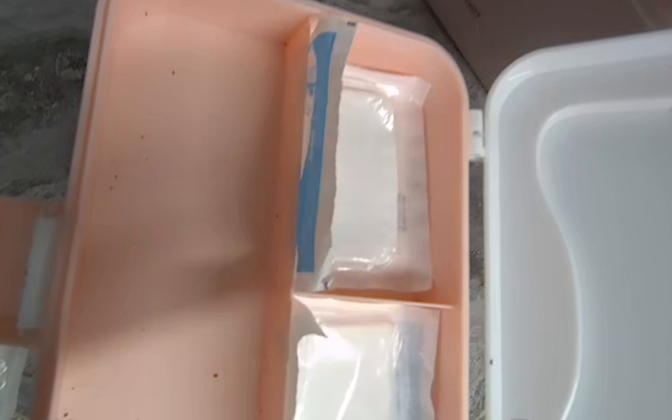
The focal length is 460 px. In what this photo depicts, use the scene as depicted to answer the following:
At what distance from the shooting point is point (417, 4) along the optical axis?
38.4 centimetres

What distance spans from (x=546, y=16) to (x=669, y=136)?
125 mm

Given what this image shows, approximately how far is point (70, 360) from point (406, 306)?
135mm

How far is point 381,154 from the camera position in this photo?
8.32 inches

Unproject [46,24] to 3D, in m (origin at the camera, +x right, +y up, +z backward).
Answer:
(-0.173, 0.103, -0.252)

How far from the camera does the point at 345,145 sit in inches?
8.12

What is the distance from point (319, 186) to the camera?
18.3 cm

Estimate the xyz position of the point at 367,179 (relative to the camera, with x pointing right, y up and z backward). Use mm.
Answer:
(12, 13, -208)

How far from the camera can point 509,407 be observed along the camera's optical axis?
0.207 meters

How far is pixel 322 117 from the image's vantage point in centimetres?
18.4

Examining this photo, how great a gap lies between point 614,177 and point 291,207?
0.523 ft

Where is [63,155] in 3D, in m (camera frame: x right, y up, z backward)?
(-0.158, 0.030, -0.249)

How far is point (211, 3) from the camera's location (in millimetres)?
175

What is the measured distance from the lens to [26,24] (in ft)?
0.811

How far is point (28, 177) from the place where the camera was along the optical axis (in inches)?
9.40
